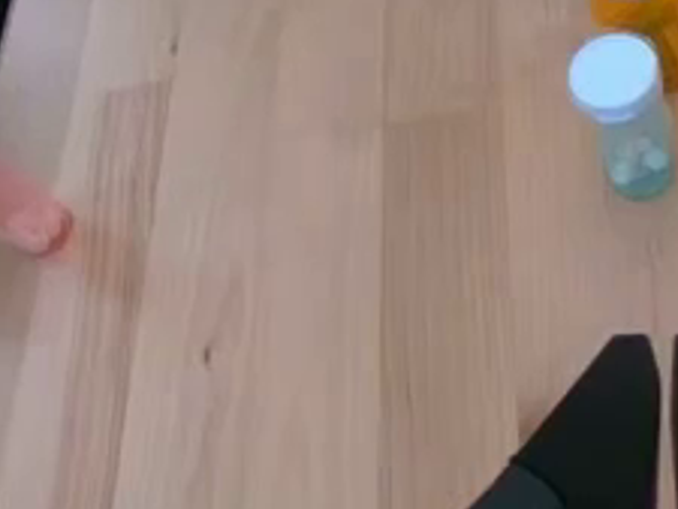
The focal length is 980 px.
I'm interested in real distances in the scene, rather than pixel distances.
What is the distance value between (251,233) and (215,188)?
2.8 centimetres

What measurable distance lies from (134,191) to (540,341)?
184mm

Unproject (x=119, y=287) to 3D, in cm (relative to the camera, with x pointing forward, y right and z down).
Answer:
(39.6, -7.9, 1.2)

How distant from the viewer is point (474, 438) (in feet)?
1.019

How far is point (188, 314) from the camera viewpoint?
0.378m

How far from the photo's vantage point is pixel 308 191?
1.245ft

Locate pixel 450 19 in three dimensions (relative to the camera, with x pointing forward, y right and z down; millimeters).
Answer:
(387, 45, -94)

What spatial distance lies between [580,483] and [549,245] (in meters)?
0.266

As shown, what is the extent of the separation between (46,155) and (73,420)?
0.123m

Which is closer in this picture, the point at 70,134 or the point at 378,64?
the point at 378,64

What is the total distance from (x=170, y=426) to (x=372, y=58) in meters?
0.158

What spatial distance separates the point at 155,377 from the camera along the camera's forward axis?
0.371 m

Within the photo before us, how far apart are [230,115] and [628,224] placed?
0.173m

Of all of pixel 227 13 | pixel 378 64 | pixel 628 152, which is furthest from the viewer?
pixel 227 13

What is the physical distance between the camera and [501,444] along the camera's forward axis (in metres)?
0.306

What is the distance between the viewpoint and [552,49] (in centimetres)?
36.1

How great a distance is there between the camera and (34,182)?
0.439 meters

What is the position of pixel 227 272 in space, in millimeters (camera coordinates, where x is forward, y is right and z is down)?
(378, -38, 6)

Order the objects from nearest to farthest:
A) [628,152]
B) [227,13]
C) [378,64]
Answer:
[628,152] → [378,64] → [227,13]

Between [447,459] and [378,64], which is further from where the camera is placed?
[378,64]

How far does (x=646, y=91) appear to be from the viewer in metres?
0.267

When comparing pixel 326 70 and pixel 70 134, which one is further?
pixel 70 134

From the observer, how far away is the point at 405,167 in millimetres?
365
